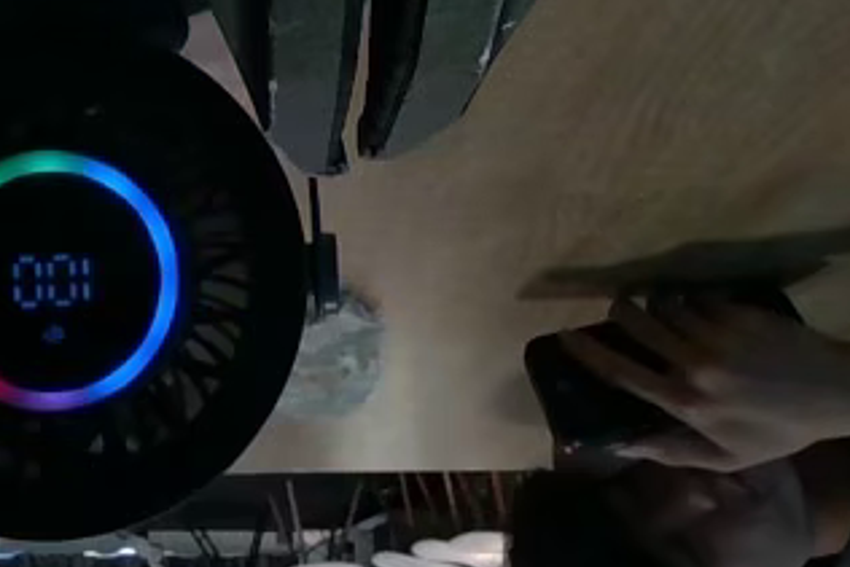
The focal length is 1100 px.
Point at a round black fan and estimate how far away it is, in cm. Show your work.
Location: (55, 267)
Edge pixels: (23, 539), (76, 39)
Span in pixels = sqrt((76 - 23)**2 + (539 - 39)**2) = 503 px
True span ~ 12.4 cm
Depth = focal length * true span / span in pixels = 1100 * 12.4 / 503 = 27.1 cm
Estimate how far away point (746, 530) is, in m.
0.760
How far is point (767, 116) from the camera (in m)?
0.448
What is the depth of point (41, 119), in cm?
26.6
